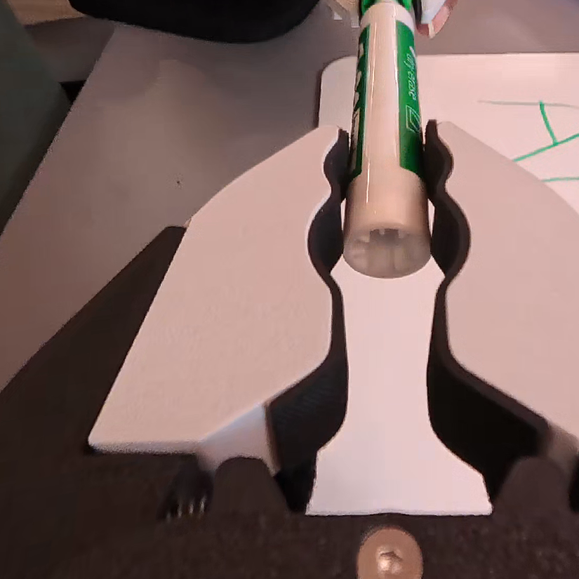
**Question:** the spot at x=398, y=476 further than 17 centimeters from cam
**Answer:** Yes

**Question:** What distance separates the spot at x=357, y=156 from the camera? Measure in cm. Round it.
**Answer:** 12 centimeters

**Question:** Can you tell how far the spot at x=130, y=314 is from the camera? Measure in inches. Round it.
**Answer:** 3 inches

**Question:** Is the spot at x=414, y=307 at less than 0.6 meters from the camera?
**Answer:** Yes

